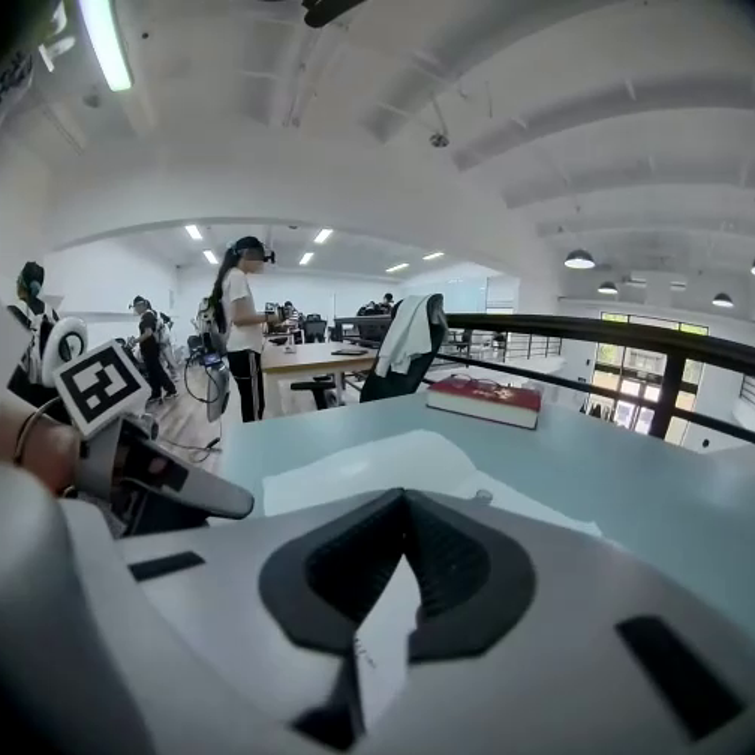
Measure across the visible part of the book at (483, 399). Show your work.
True size ≈ 27.0 cm
Opposite edges: (428, 388), (538, 411)
Size in the image = sqrt((538 - 428)^2 + (411 - 388)^2) = 112 px
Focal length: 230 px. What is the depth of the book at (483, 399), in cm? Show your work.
Depth = focal length * true size / size in the image = 230 * 27.0 / 112 = 55.4 cm
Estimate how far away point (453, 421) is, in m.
0.50
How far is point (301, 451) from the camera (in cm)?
36.6
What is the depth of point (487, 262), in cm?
396.1
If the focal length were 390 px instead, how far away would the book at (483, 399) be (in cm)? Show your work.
Depth = focal length * true size / size in the image = 390 * 27.0 / 112 = 94.0 cm
